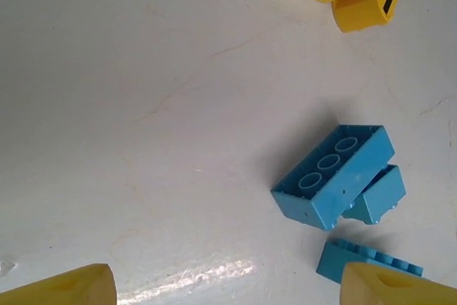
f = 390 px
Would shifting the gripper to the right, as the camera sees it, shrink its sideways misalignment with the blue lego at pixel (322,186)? yes
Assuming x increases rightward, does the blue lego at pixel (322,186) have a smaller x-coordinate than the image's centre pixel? no
